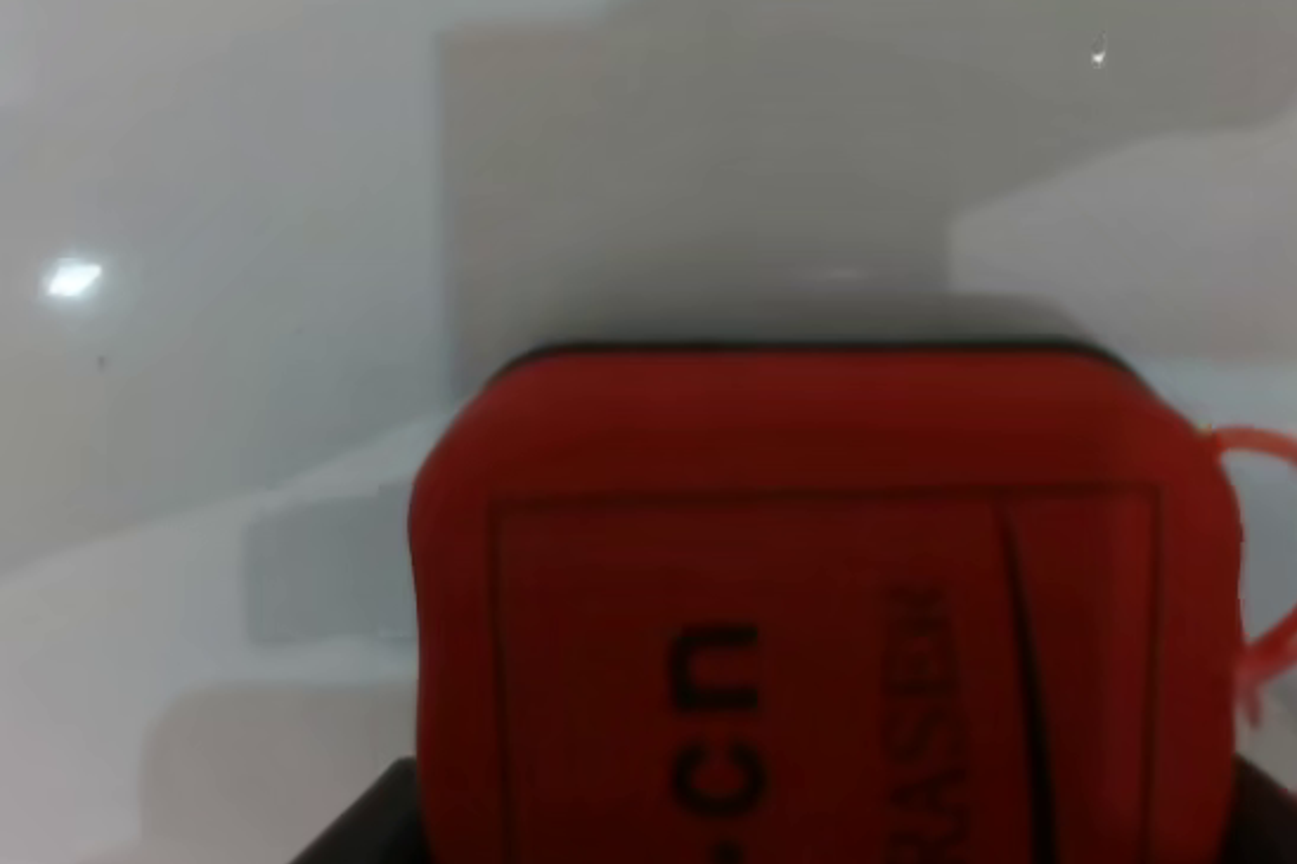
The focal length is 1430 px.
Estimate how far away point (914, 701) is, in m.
0.090
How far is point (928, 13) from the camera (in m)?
0.100
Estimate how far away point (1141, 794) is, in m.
0.091
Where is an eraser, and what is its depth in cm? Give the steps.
Pixel: (829, 640)
Edge pixels: (420, 680), (1236, 680)
Size in pixels = 1236 - 420 = 816 px
Actual size ≈ 5.1 cm
Depth = focal length * actual size / size in pixels = 1430 * 5.1 / 816 = 8.9 cm
